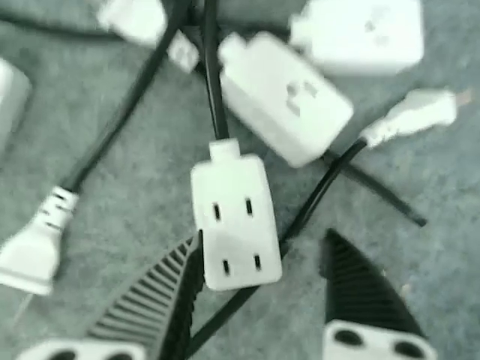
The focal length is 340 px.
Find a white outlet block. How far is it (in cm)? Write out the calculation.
Pixel: (347, 37)
Endpoints: (291, 37), (423, 37)
Size in pixels = 423 - 291 = 132 px
Actual size ≈ 5.7 cm
Depth = focal length · actual size / size in pixels = 340 · 5.7 / 132 = 14.7 cm
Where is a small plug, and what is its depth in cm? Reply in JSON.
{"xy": [425, 108], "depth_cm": 14.4}
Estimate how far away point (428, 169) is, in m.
0.167
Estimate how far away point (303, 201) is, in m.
0.154
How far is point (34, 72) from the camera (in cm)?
13.2
